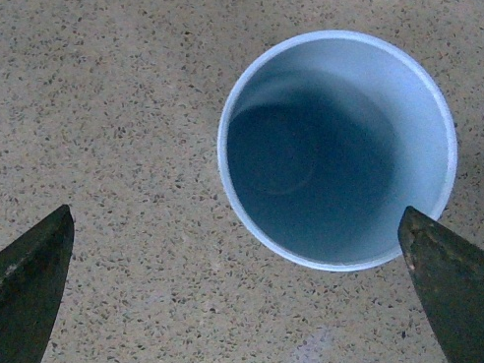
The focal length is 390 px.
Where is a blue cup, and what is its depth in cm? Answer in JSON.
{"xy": [310, 176], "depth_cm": 22.5}
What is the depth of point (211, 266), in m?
0.220
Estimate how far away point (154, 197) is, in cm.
22.3
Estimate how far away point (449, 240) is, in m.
0.084
